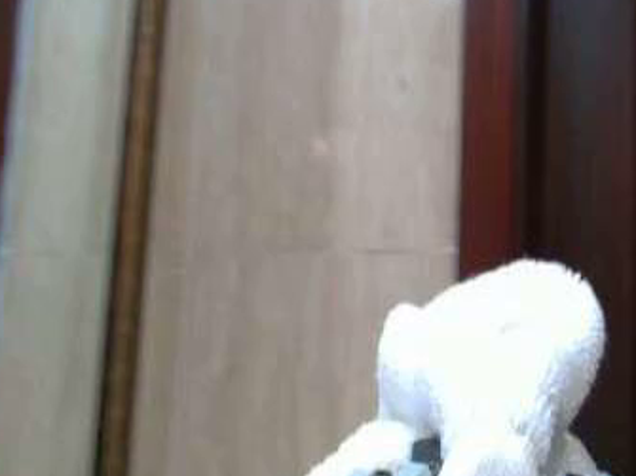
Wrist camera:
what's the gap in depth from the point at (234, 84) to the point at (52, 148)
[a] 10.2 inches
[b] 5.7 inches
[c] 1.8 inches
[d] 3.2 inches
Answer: [b] 5.7 inches
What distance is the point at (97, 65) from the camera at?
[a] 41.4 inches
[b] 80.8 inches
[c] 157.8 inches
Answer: [a] 41.4 inches
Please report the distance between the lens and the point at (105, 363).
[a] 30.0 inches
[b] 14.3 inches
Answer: [a] 30.0 inches
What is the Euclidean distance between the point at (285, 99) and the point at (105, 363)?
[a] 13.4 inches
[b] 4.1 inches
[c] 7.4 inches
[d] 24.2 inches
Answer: [a] 13.4 inches
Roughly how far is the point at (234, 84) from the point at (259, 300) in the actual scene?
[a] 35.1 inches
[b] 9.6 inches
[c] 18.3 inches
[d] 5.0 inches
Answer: [b] 9.6 inches
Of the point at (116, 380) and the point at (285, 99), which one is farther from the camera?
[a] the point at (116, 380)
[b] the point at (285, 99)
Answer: [b] the point at (285, 99)
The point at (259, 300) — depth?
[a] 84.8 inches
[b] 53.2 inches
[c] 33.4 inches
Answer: [c] 33.4 inches
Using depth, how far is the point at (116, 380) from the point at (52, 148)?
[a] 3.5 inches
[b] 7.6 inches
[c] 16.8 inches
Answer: [c] 16.8 inches
